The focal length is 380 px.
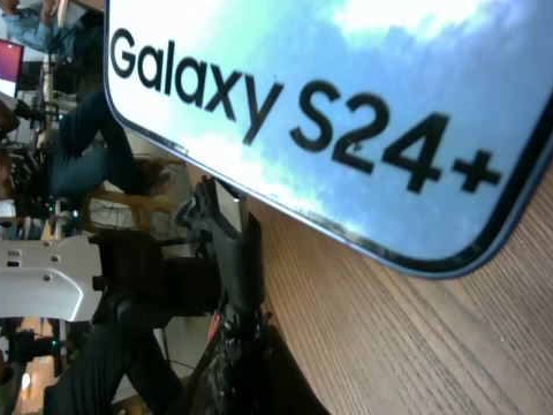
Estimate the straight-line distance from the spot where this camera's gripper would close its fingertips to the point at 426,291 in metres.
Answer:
0.210

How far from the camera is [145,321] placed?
35.9 cm

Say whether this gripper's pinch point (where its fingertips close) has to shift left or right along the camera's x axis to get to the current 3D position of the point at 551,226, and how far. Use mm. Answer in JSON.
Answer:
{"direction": "right", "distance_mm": 160}

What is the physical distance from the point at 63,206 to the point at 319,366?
5.496ft

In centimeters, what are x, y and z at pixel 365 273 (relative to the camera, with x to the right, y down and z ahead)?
(7.3, 5.5, 31.2)

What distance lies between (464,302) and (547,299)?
4.6 centimetres

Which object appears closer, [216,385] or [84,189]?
[216,385]

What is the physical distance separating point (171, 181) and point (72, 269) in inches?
79.64

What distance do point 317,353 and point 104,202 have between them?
188.9 centimetres

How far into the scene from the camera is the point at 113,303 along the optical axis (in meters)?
0.331

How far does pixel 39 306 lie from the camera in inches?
11.81

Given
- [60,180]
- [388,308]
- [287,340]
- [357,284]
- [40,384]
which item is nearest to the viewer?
[388,308]

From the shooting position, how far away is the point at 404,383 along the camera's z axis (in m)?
0.276

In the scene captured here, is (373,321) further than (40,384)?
No

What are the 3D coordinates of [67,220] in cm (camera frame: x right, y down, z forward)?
(-95.3, 6.1, 164.8)

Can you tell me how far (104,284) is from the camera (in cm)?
31.8

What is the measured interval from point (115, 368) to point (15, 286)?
38.62 inches

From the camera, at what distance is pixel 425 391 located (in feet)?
0.864

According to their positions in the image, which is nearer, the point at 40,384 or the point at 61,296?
the point at 61,296

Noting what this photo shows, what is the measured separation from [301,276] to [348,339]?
0.077 meters

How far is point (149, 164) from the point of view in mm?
2183

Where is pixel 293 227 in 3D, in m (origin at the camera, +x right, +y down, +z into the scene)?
(0.017, 0.021, 0.387)

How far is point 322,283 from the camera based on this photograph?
34.9cm

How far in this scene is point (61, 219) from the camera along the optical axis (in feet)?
5.352

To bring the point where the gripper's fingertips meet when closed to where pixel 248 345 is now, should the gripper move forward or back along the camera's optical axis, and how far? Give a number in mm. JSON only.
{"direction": "back", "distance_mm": 18}

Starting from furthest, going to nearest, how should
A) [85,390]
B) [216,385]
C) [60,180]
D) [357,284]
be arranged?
[60,180]
[85,390]
[357,284]
[216,385]

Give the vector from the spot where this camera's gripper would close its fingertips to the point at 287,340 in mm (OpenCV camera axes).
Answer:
(16, 100, 283)
